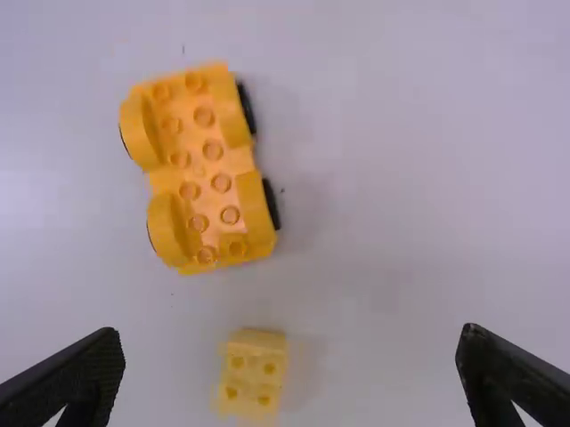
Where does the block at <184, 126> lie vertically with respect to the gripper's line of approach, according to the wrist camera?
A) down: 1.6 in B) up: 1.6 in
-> B
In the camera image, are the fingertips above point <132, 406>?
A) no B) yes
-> B
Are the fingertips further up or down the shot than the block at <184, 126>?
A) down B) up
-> A
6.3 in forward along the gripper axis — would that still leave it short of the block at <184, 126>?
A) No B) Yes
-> A
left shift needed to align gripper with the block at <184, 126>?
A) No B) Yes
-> B
